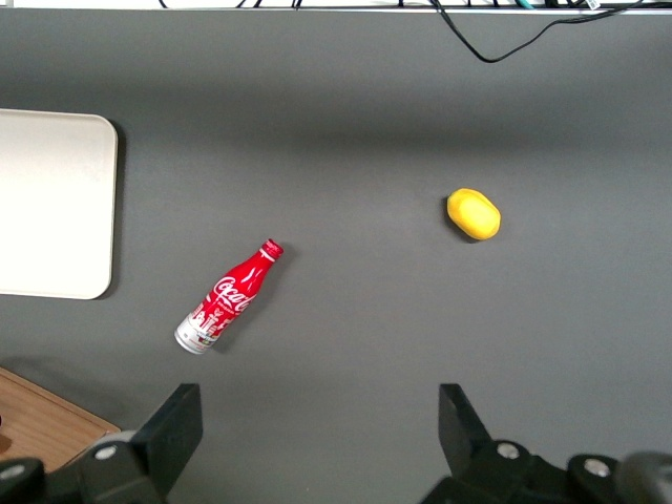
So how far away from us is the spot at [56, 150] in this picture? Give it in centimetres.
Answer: 58.1 centimeters
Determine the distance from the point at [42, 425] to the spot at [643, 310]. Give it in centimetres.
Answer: 86.3 centimeters
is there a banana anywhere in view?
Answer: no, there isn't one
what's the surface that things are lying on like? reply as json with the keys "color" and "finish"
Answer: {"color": "grey", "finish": "smooth and plain"}
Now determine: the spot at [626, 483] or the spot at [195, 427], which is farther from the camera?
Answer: the spot at [195, 427]
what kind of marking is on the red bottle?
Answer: it has coca-cola written on it in white script.
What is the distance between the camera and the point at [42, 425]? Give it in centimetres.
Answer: 54.1 centimeters
